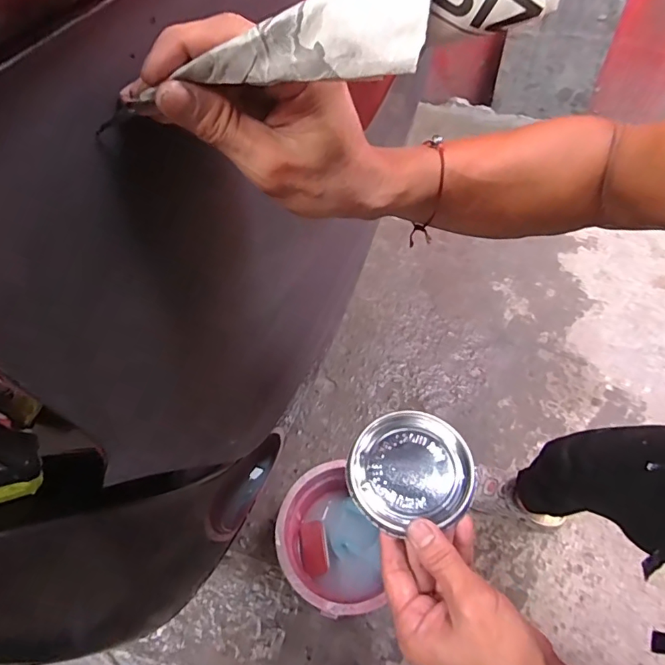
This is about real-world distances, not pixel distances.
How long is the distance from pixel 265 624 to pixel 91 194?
1.101 metres

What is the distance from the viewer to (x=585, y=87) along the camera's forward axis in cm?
214.3

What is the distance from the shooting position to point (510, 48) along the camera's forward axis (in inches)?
82.71

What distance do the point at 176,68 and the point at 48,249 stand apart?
0.345 ft

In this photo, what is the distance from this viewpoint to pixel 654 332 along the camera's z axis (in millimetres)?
1484

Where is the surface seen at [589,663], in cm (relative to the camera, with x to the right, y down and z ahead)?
(55.5, 71.4, 102.1)

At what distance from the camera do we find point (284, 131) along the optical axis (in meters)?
0.230

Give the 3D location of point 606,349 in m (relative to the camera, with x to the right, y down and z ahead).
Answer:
(0.830, 0.051, 1.434)

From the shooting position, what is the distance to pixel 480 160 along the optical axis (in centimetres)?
31.2

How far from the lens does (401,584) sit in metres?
0.318

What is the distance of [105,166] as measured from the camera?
240 millimetres

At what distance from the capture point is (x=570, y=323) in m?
1.516

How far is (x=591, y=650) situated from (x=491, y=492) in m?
0.376

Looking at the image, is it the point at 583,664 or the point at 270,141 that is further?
the point at 583,664

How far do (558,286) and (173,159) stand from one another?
1.538 m

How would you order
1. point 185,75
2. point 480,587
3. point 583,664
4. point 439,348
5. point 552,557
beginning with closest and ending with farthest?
point 185,75
point 480,587
point 583,664
point 552,557
point 439,348

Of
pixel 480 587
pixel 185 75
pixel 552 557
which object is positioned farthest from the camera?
pixel 552 557

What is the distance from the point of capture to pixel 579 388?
1.360m

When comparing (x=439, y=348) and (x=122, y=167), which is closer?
(x=122, y=167)

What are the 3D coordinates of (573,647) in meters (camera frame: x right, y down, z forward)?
(0.527, 0.690, 1.036)

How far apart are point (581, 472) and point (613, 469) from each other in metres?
0.069

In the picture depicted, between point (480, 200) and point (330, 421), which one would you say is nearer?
point (480, 200)

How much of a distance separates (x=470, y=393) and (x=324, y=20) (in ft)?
4.173
